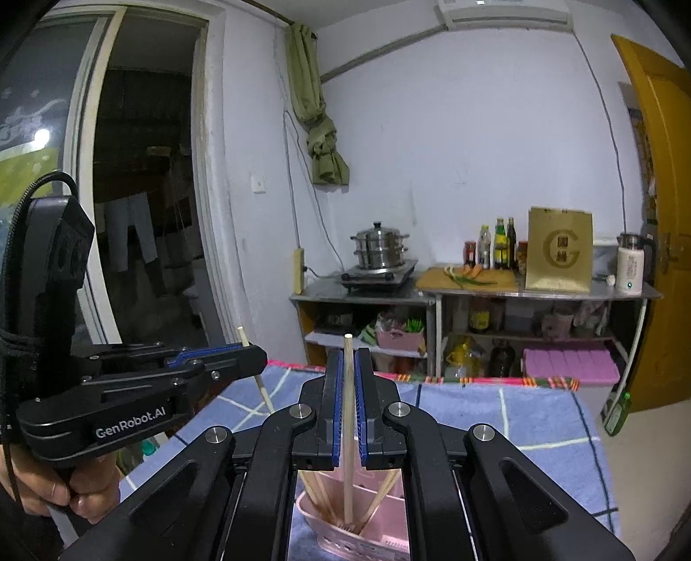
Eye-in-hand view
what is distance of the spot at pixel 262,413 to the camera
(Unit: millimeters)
497 millimeters
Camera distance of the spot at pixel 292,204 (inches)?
55.7 inches
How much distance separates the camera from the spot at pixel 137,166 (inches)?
79.1 inches
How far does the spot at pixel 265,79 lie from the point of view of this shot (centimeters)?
114.5 centimeters
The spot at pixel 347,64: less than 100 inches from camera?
Yes
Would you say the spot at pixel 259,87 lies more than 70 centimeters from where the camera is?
Yes
